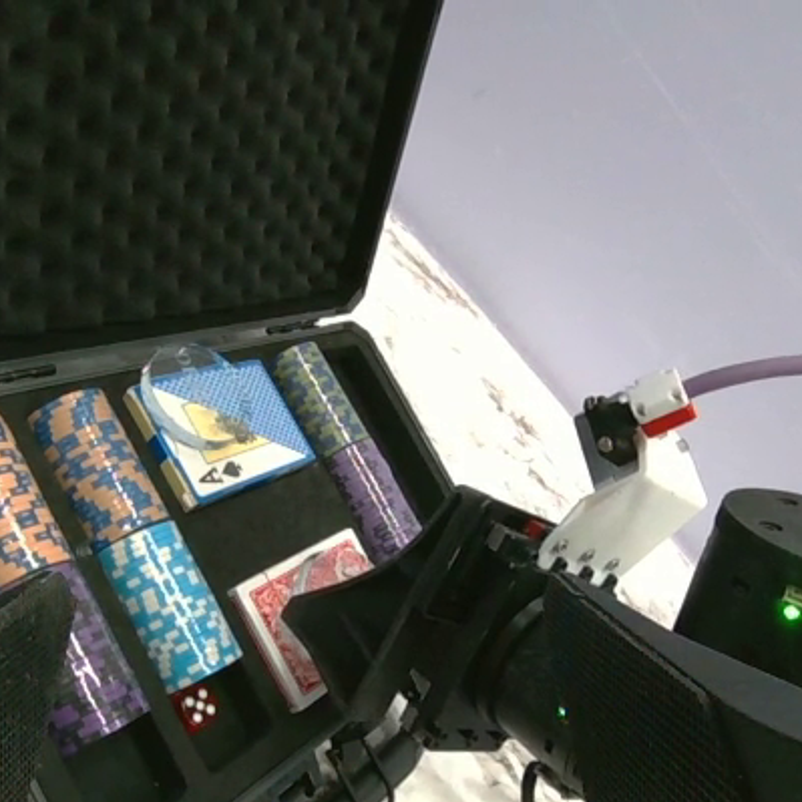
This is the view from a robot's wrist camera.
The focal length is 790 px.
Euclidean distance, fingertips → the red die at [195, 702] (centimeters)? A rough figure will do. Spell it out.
twenty-one centimetres

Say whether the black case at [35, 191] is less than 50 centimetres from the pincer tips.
yes

